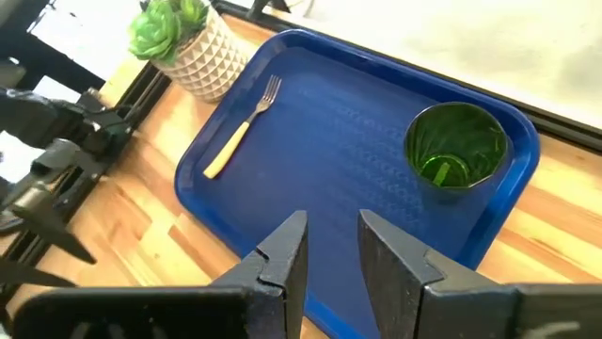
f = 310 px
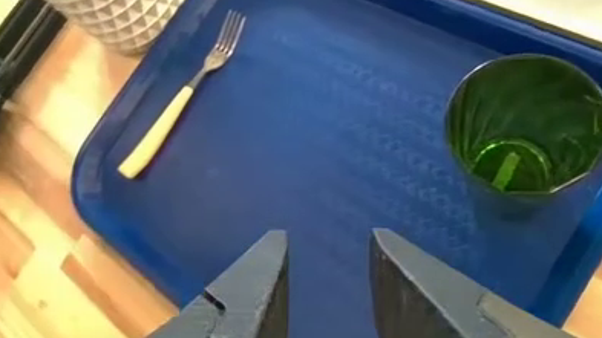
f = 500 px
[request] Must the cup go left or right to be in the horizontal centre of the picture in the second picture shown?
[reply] left
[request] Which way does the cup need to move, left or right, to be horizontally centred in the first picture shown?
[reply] left
